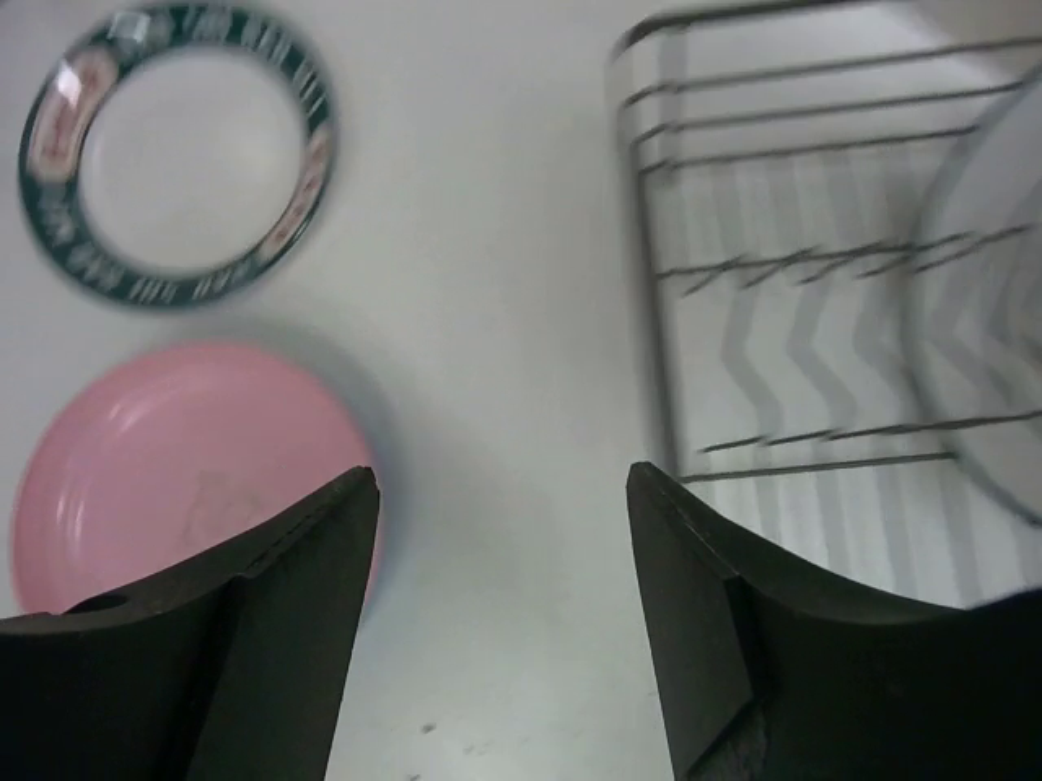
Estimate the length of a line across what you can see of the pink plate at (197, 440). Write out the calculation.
Real size ≈ 17.9 cm
Edges: (12, 529), (319, 383)
Apparent size = √((319 − 12)² + (529 − 383)²) = 340 px
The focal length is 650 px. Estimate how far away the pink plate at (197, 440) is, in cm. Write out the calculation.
Depth = focal length × real size ÷ apparent size = 650 × 17.9 ÷ 340 = 34.2 cm
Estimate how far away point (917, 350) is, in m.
0.342
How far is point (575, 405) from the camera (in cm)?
35.6
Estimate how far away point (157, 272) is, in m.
0.385
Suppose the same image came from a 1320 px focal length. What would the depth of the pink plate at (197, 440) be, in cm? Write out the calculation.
Depth = focal length × real size ÷ apparent size = 1320 × 17.9 ÷ 340 = 69.5 cm
